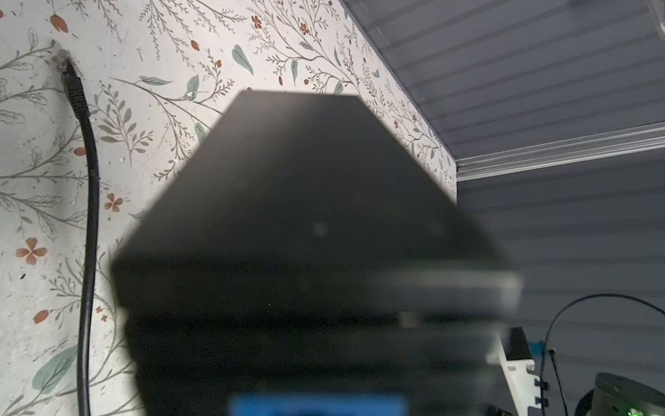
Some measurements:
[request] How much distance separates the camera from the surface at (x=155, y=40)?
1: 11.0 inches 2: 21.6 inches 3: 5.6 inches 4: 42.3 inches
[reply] 1
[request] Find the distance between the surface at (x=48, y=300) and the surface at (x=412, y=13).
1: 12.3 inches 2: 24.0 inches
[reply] 2
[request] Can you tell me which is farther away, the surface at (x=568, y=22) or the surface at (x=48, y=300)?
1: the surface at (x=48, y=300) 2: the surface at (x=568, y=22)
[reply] 2
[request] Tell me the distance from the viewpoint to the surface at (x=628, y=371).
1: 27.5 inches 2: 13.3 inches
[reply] 1
